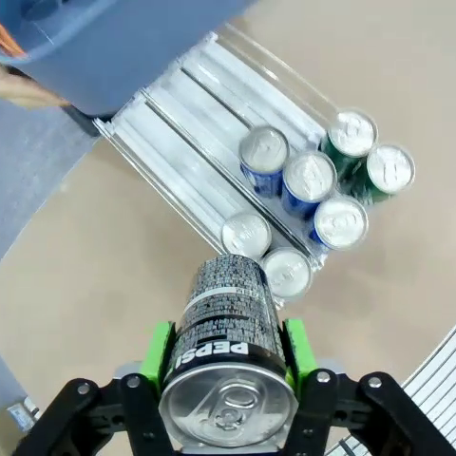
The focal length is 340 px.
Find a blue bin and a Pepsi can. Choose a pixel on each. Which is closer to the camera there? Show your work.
Blue bin: at (94, 51), depth ≈ 16.3 cm
Pepsi can: at (310, 173), depth ≈ 32.4 cm
Comparison: 16.3 < 32.4
Closer: blue bin
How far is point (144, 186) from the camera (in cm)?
49.2
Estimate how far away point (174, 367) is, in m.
0.110
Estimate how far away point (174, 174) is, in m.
0.483
